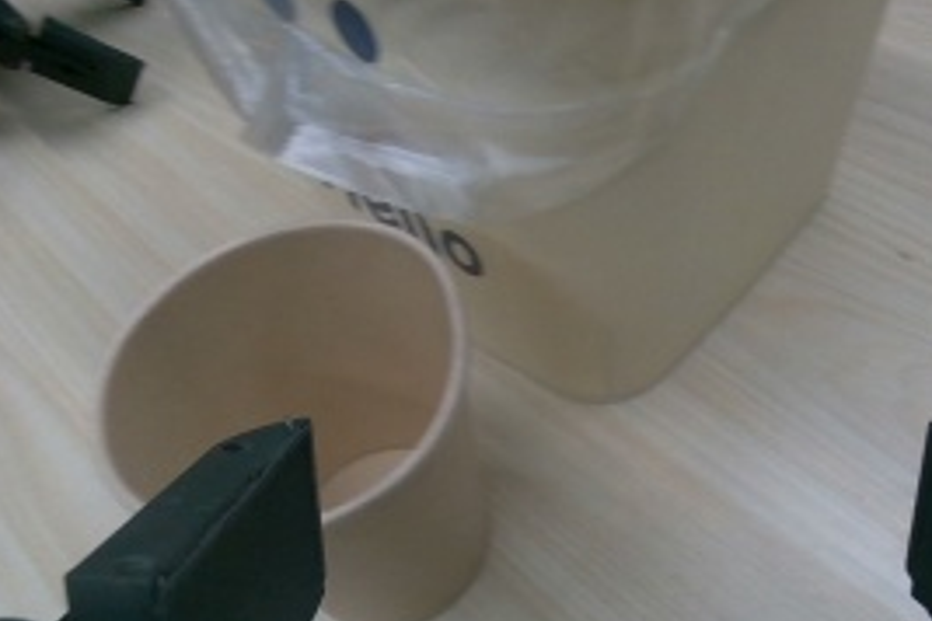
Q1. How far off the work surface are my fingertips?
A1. The drop is 3.6 inches.

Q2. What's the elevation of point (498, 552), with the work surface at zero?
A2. It's 0.0 inches up.

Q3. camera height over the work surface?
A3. It's 7.5 inches up.

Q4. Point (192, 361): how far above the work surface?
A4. It's 2.5 inches up.

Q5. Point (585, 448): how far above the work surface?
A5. It's 0.0 inches up.

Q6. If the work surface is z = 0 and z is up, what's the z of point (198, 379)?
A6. Its height is 2.4 inches.

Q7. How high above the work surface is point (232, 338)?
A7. Its height is 2.4 inches.

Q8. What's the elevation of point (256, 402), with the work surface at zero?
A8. It's 1.7 inches up.

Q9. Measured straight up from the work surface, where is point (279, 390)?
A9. It's 1.6 inches up.

